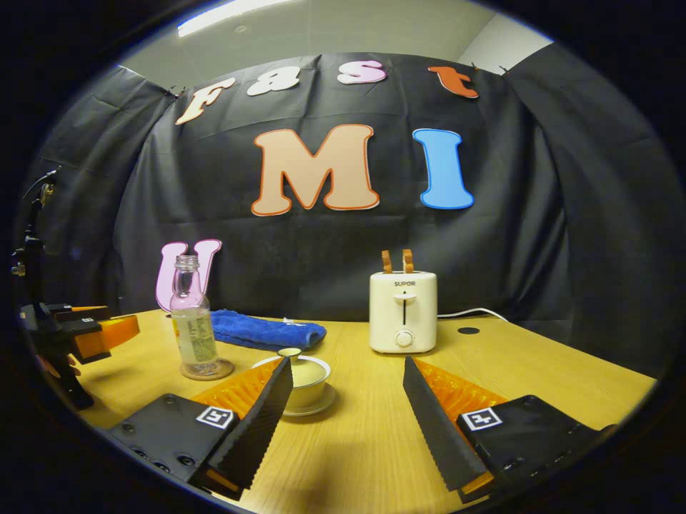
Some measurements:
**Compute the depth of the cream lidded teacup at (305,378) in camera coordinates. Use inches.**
8.5 inches

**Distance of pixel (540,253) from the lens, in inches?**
23.2 inches

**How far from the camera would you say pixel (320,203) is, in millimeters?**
675 millimeters

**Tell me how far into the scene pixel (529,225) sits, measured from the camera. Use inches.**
23.5 inches

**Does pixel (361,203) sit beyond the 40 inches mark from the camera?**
no

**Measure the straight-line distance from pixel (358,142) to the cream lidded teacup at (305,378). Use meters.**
0.729 meters

